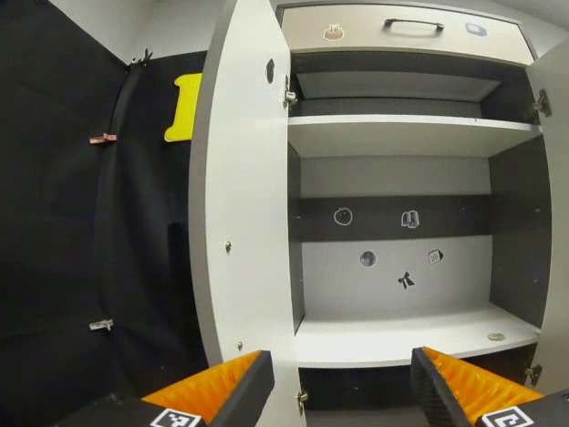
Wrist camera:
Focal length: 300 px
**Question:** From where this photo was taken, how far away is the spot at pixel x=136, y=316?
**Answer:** It's 93.2 centimeters away.

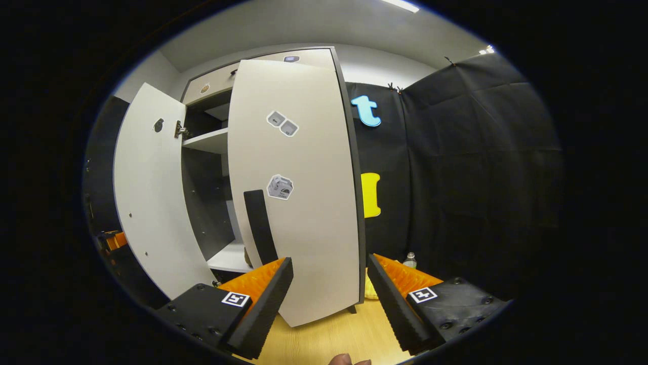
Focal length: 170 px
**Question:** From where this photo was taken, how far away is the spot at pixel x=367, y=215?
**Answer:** It's 107.6 centimeters away.

